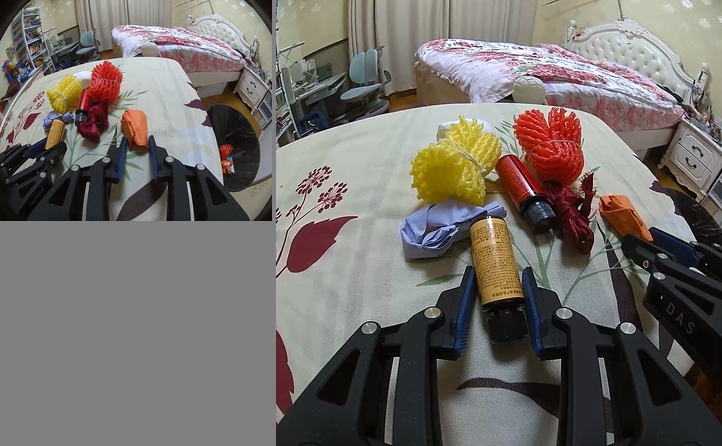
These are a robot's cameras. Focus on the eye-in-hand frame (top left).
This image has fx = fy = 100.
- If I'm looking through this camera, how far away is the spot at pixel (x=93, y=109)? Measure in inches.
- 5in
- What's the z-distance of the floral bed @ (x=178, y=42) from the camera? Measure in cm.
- 54cm
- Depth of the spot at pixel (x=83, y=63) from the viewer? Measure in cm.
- 191cm
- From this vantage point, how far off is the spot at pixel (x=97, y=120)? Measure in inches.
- 5in
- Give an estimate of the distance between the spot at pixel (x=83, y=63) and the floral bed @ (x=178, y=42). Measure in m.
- 2.12m
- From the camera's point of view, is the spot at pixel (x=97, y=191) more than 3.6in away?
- No
